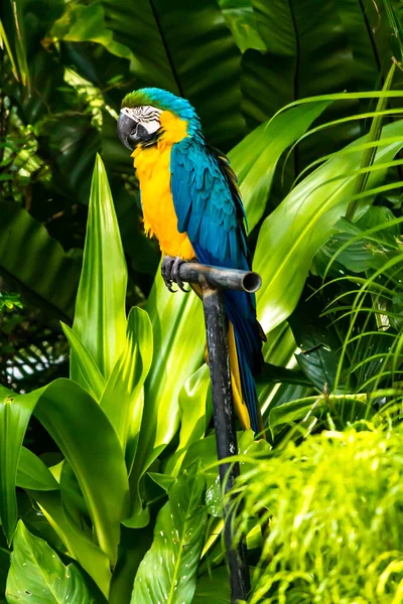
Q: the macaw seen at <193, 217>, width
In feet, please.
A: about 0.7ft
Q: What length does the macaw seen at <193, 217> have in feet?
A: about 2.7ft
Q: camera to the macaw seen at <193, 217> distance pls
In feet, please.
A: about 8.5ft
